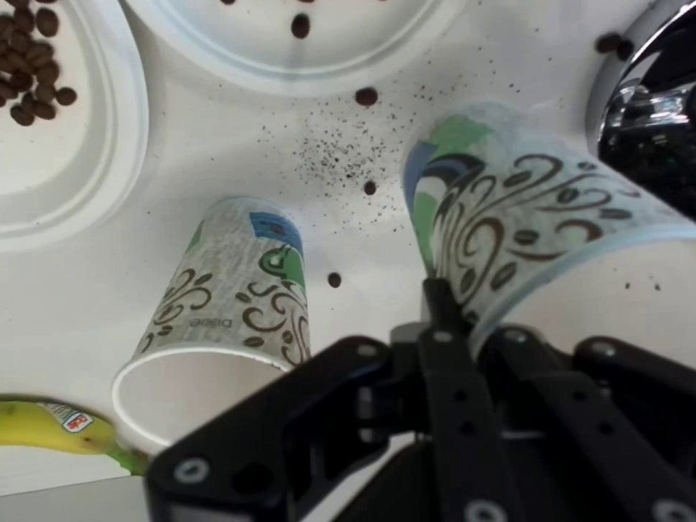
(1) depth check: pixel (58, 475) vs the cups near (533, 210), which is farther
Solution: pixel (58, 475)
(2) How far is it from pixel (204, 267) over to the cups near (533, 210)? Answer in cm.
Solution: 15.6
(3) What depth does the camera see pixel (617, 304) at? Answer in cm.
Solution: 16.9
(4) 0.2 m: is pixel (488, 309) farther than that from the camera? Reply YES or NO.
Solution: NO
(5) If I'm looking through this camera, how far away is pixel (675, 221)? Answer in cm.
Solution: 12.6
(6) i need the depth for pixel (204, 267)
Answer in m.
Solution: 0.245
